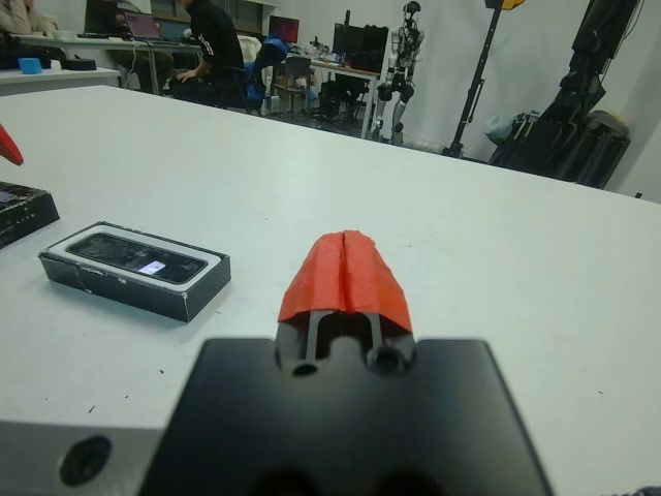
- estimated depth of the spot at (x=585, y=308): 25.9 centimetres.
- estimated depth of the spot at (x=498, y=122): 232.6 centimetres.
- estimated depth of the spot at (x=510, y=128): 220.1 centimetres.
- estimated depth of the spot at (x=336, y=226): 31.5 centimetres.
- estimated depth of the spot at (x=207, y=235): 26.9 centimetres.
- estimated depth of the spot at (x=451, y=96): 284.8 centimetres.
